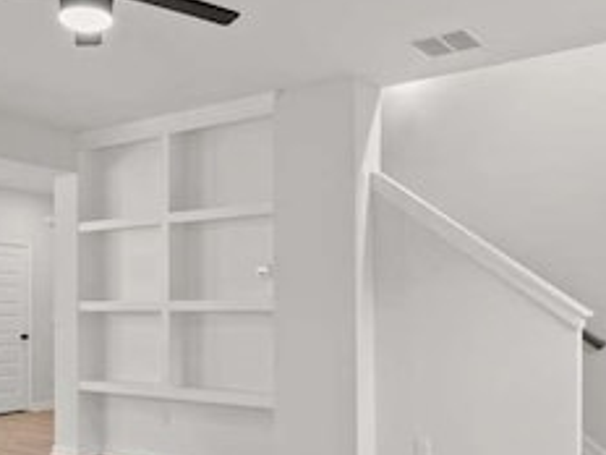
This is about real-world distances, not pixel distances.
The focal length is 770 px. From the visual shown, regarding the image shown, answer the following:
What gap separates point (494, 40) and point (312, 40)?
1036 mm

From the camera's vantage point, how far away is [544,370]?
4841 millimetres

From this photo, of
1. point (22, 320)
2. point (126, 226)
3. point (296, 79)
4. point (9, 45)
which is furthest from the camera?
point (22, 320)

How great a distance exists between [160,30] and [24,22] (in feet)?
2.45

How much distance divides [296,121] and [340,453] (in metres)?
2.32

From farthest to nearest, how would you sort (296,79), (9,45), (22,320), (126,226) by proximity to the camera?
1. (22,320)
2. (126,226)
3. (296,79)
4. (9,45)

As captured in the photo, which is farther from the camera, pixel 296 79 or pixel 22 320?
pixel 22 320

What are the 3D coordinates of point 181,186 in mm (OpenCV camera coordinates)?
(-1046, -328, 6458)

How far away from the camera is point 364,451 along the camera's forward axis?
5.16 meters

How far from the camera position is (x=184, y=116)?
6.26 m

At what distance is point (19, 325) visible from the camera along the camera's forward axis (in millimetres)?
9634

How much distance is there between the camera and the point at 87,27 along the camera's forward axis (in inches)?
126

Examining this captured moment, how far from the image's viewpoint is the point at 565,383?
4779 millimetres

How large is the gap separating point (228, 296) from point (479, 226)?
2.02 metres

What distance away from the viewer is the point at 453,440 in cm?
505

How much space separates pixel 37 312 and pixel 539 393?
7.14m

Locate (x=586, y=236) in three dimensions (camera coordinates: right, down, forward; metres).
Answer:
(1.97, 0.10, 5.96)

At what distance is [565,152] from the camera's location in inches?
240

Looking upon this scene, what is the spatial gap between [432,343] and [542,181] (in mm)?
1718

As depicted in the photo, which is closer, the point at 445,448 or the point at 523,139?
the point at 445,448

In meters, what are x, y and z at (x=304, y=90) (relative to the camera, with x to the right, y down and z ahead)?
(-0.03, -0.93, 5.58)

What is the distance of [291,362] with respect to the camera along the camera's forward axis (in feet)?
17.8

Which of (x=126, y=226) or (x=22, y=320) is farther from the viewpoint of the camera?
(x=22, y=320)
